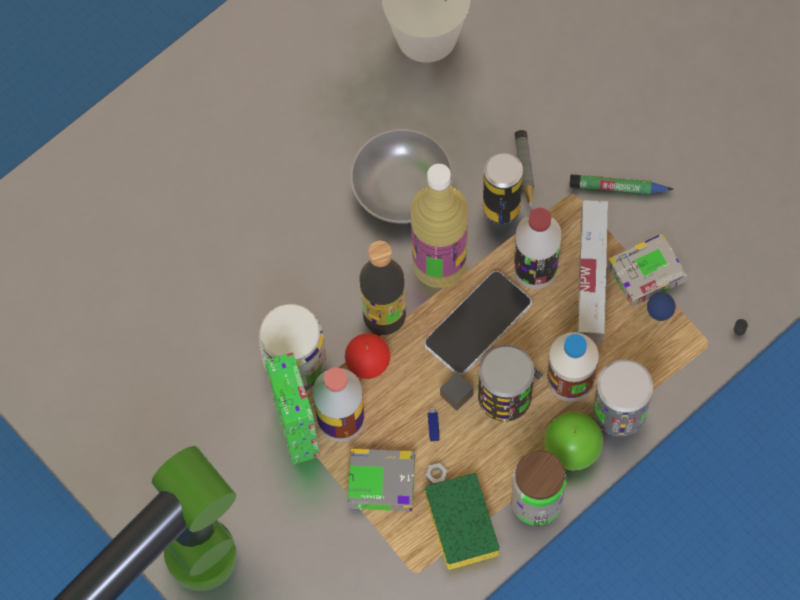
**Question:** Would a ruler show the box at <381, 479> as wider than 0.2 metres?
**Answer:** nope

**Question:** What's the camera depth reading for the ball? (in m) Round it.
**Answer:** approximately 3.3 metres

